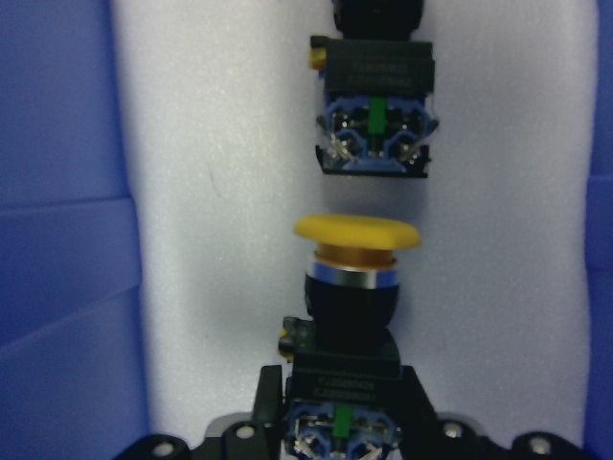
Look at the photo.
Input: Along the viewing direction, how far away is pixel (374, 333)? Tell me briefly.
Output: Seen from the camera, pixel (374, 333) lies at a depth of 13.2cm.
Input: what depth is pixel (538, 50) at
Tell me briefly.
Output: Measured from the camera, pixel (538, 50) is 16.2cm away.
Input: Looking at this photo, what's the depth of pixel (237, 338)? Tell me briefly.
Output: The camera sees pixel (237, 338) at a depth of 17.6cm.
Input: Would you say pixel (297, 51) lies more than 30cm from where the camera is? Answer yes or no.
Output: no
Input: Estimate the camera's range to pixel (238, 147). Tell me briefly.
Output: Seen from the camera, pixel (238, 147) lies at a depth of 16.8cm.
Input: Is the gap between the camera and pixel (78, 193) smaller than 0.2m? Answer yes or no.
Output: yes
